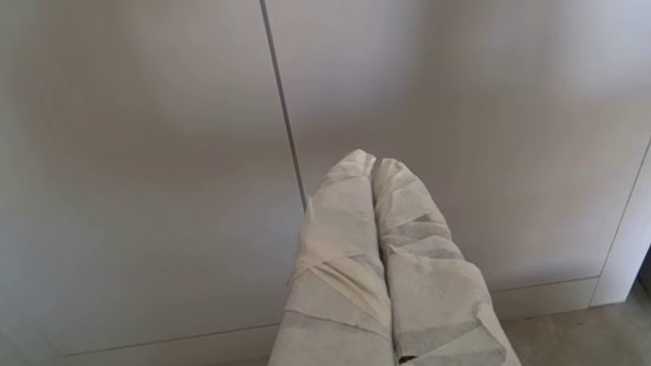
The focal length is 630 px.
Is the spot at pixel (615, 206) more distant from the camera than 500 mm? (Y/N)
Y.

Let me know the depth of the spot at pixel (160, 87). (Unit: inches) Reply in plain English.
The spot at pixel (160, 87) is at a depth of 26.1 in.

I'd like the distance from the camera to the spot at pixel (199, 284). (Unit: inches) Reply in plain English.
From where the picture was taken, the spot at pixel (199, 284) is about 36.0 in away.

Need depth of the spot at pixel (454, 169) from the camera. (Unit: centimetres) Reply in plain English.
Seen from the camera, the spot at pixel (454, 169) lies at a depth of 82.0 cm.

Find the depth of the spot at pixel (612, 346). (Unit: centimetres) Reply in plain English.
The estimated depth of the spot at pixel (612, 346) from the camera is 107.6 cm.

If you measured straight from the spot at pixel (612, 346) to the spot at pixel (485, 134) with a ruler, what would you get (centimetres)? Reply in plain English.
The estimated distance from the spot at pixel (485, 134) to the spot at pixel (612, 346) is 53.3 cm.

